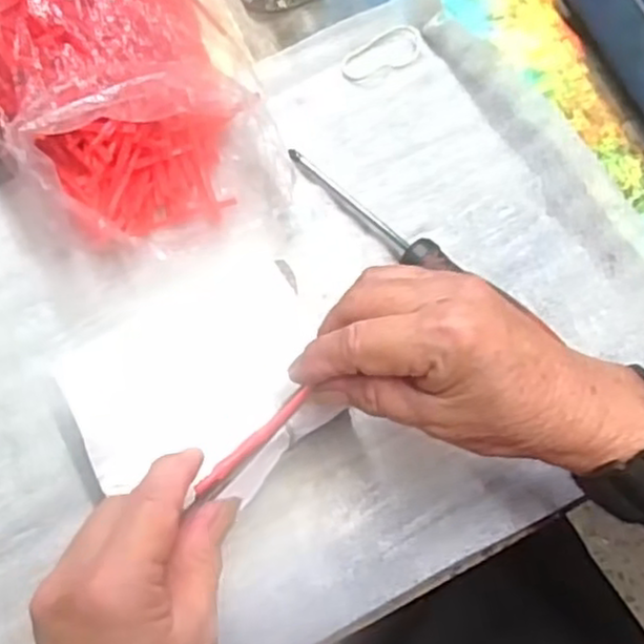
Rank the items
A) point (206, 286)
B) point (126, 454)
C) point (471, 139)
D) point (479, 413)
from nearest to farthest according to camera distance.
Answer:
point (479, 413) → point (126, 454) → point (206, 286) → point (471, 139)

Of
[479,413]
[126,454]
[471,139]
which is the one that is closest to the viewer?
[479,413]

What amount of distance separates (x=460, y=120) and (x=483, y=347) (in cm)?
23.8

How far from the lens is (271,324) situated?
1.362 feet

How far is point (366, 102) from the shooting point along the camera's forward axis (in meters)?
0.48

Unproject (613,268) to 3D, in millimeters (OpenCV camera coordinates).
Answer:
(162, -30, 439)

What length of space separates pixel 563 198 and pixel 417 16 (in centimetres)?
15.4

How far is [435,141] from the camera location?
471 millimetres

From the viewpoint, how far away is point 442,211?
0.45 m

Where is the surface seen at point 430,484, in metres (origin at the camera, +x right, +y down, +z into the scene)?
(0.053, 0.080, 0.381)

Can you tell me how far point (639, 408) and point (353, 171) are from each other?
22.9cm

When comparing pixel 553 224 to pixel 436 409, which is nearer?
pixel 436 409

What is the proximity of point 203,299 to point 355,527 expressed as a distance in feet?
0.48

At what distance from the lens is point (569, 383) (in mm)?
294

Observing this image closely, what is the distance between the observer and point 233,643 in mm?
345

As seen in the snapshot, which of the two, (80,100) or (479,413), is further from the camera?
(80,100)

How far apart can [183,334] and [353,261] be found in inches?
4.11

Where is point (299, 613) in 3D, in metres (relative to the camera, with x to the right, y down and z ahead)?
(-0.010, 0.133, 0.352)

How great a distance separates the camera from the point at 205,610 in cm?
27.1

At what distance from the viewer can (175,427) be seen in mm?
372

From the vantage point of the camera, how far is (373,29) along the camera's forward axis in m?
0.50

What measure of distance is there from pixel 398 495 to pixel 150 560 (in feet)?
0.51

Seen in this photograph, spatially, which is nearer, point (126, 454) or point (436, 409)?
point (436, 409)
